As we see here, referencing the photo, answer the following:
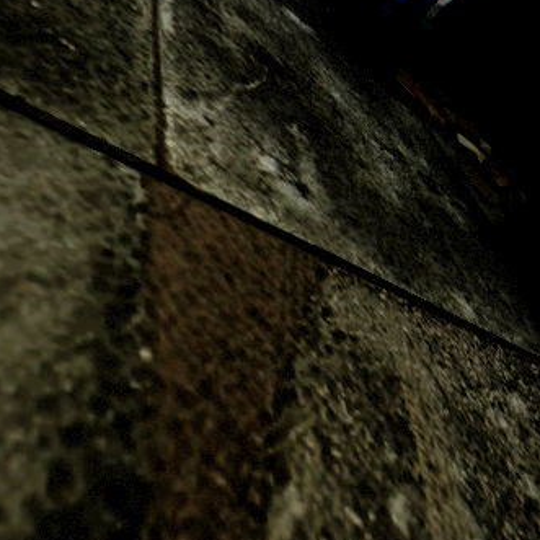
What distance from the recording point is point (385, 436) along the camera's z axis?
217 centimetres

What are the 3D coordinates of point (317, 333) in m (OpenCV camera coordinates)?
(0.21, 0.29, 2.31)

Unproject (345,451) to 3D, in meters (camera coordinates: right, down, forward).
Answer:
(0.28, 0.69, 1.94)

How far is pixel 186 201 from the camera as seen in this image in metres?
2.28

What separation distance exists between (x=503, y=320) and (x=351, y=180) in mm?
1722

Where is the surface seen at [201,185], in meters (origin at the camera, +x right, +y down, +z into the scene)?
(-0.31, -0.39, 2.44)

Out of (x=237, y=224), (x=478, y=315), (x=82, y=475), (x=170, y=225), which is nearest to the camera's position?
(x=82, y=475)

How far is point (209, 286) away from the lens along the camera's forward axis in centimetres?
202

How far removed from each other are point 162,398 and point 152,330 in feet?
0.80

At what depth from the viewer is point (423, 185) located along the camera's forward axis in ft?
16.9

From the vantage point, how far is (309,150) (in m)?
3.64

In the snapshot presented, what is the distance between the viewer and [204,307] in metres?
1.93

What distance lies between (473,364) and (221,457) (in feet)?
7.28

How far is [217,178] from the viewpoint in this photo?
2576mm

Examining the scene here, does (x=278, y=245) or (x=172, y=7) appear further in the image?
(x=172, y=7)

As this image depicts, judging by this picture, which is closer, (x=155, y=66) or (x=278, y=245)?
(x=278, y=245)

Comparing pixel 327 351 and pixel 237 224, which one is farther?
pixel 237 224

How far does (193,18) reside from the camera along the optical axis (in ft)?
12.2

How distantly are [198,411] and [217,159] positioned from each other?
1.48m

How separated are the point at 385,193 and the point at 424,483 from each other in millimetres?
2561

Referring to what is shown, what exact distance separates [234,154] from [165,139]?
0.48 meters

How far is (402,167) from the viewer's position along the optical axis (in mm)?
5022

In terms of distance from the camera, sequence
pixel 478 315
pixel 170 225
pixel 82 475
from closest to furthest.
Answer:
1. pixel 82 475
2. pixel 170 225
3. pixel 478 315
